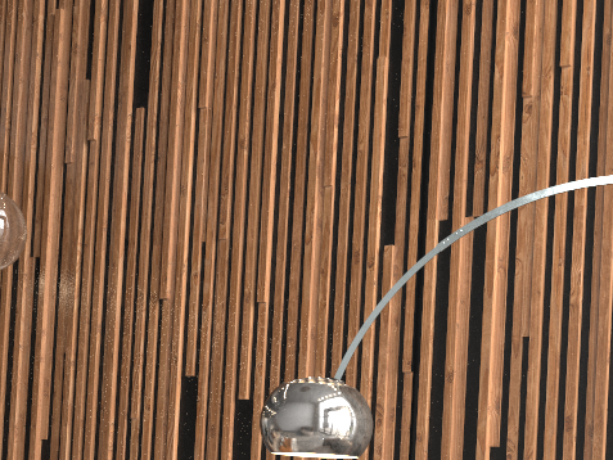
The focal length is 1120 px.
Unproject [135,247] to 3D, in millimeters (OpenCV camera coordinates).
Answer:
(-858, 102, 5946)

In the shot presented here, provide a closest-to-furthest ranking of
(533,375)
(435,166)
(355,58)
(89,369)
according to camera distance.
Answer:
1. (533,375)
2. (435,166)
3. (355,58)
4. (89,369)

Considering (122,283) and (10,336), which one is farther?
(10,336)

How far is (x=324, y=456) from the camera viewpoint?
3269 millimetres

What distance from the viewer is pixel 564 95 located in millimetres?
4744

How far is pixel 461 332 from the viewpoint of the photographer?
477cm

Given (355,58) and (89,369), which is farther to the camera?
(89,369)

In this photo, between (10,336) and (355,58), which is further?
(10,336)

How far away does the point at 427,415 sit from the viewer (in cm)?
475

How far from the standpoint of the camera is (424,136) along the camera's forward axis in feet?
16.7

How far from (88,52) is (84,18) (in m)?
0.18

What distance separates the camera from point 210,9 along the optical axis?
235 inches

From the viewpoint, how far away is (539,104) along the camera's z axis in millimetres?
4815

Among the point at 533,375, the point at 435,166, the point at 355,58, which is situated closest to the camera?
the point at 533,375

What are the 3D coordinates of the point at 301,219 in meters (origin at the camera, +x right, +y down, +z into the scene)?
(-0.02, -0.04, 5.39)

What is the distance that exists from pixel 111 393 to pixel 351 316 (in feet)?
4.76

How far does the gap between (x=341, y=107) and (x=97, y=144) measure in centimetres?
149

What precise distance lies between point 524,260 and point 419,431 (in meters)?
0.84

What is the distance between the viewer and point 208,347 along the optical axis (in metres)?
5.53

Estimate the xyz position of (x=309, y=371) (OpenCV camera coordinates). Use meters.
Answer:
(0.01, 0.64, 5.17)

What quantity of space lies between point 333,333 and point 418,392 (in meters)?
0.52

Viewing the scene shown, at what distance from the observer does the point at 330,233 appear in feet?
17.3

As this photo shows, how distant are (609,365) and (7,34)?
4022 millimetres
